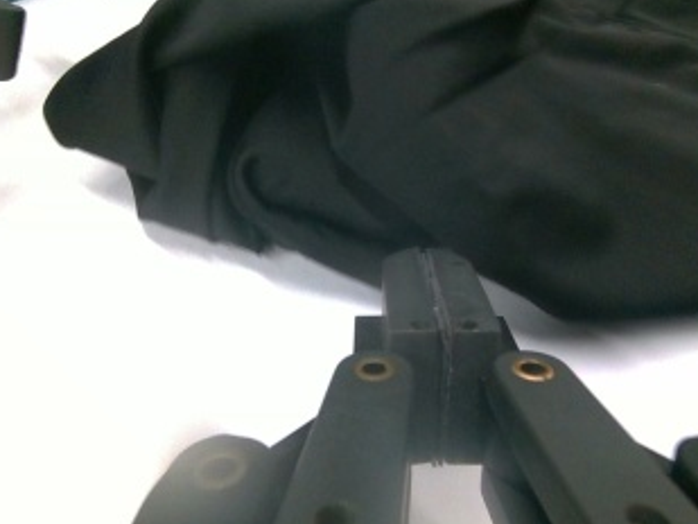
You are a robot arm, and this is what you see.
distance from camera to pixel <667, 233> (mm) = 124
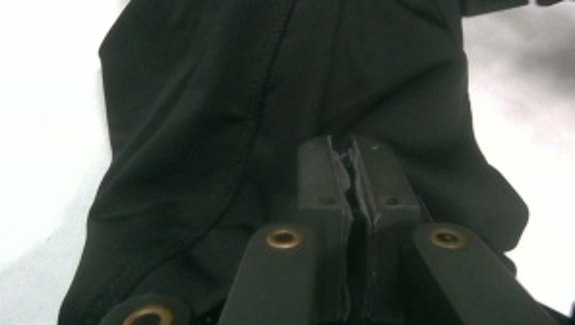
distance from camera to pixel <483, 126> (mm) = 214
